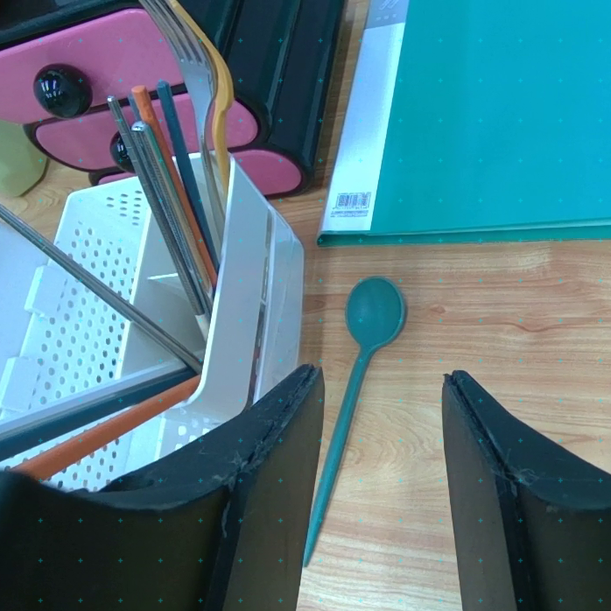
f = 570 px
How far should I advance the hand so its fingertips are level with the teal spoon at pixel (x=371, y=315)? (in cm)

roughly 14.7cm

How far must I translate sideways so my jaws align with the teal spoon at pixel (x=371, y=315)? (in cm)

left by 0.7cm

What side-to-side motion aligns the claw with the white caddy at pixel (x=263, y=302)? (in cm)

left by 6.2cm

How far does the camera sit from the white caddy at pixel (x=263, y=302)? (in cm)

roughly 29.5cm

